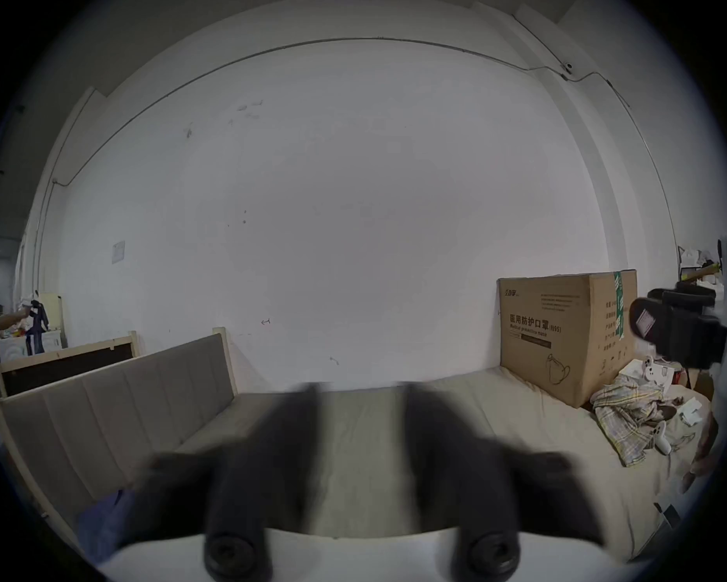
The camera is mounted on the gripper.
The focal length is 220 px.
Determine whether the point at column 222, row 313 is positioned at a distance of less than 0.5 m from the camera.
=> no
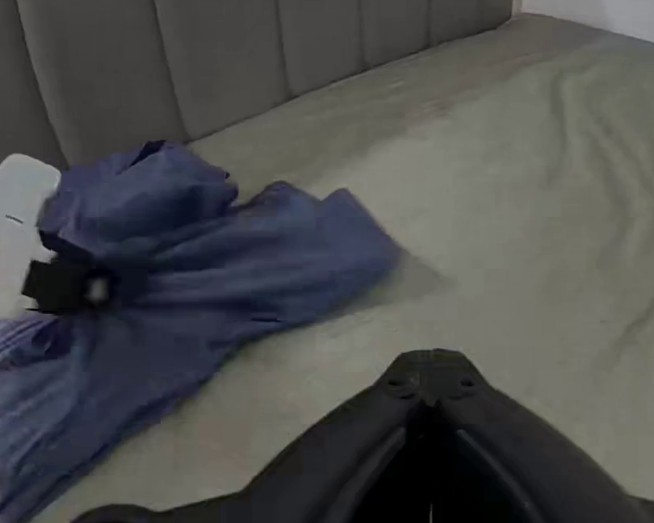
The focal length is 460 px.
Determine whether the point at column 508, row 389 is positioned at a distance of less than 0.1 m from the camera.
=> no
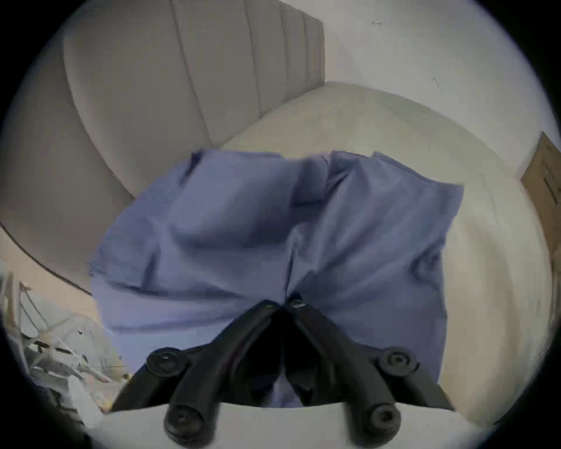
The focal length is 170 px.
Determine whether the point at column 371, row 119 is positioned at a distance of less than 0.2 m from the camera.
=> no
